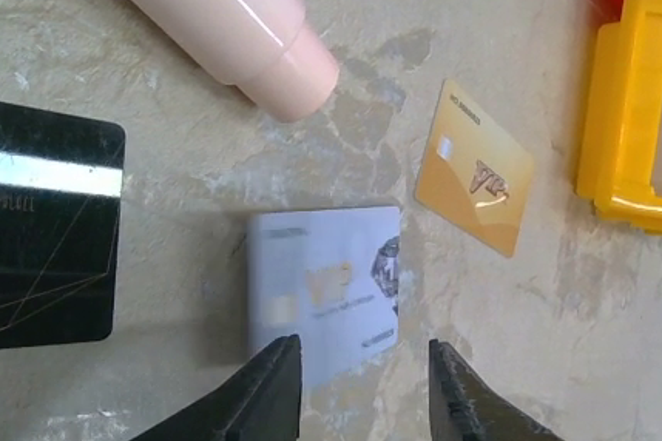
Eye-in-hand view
Is 'go right' good advice for getting the gripper to the black card located at <6, 190>, judging by the camera view? No.
Does the black card located at <6, 190> come before or after the image centre in a left-to-right scan? Before.
